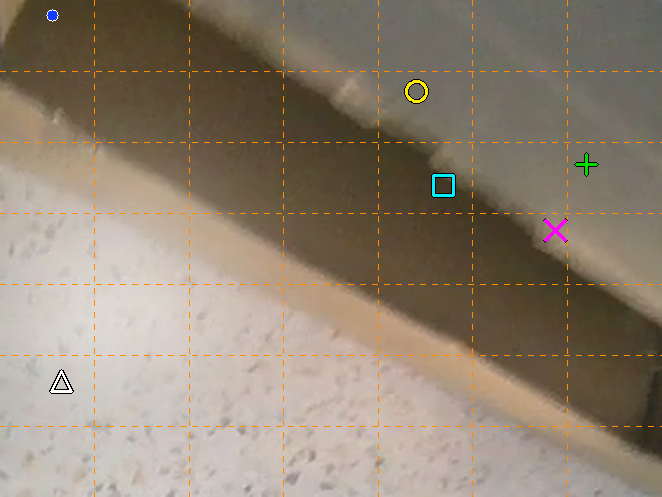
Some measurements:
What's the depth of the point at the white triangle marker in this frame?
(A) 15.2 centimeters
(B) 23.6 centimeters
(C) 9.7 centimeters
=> (B)
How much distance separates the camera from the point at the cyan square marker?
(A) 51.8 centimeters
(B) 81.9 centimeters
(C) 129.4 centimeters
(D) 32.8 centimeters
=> (D)
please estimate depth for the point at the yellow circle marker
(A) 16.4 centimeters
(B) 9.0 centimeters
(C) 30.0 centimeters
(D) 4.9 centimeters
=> (A)
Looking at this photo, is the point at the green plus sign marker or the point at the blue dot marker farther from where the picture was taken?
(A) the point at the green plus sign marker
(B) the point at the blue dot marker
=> (B)
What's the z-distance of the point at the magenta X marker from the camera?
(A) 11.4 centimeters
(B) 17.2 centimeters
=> (B)
